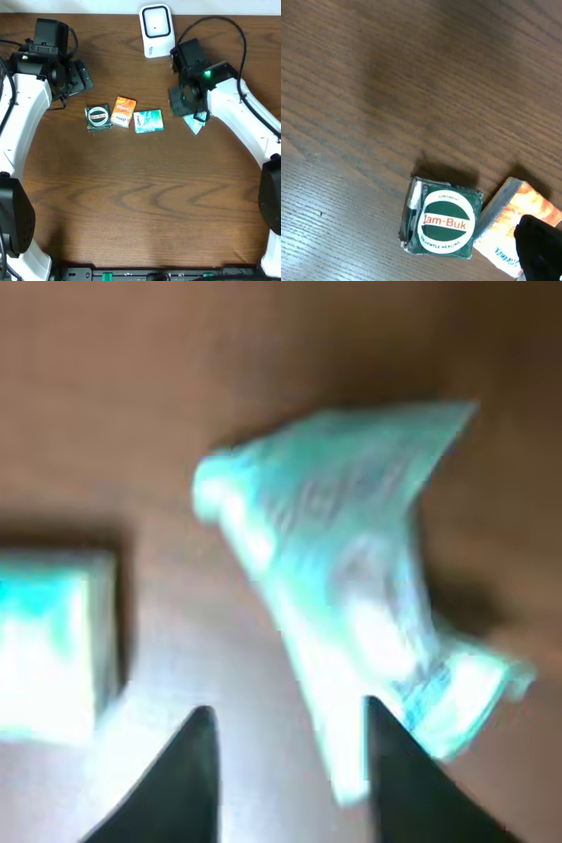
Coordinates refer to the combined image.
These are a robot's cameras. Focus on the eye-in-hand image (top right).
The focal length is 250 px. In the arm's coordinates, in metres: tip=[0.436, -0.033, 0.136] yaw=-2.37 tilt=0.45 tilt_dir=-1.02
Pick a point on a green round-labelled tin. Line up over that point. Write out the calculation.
Green round-labelled tin: at (442, 222)
Going straight down, the gripper lands at: (372, 173)
Error right in the image: about 0.059 m
Error up in the image: about -0.037 m
Image right, in the arm's axes = (cos(yaw), sin(yaw)) = (cos(-2.37), sin(-2.37)) = (-0.717, -0.697)
Image up, in the arm's axes = (-sin(yaw), cos(yaw)) = (0.697, -0.717)
Move = error right * image right + error up * image up = 0.059 * (-0.717, -0.697) + (-0.037) * (0.697, -0.717) = (-0.068, -0.015) m
Goal = tip + move = (0.436, -0.033) + (-0.068, -0.015) = (0.368, -0.048) m
Length of the move = sqrt((-0.068)^2 + (-0.015)^2) = 0.070 m
Lined up before moving (within 0.02 m)? 0.070 >= 0.02, so no
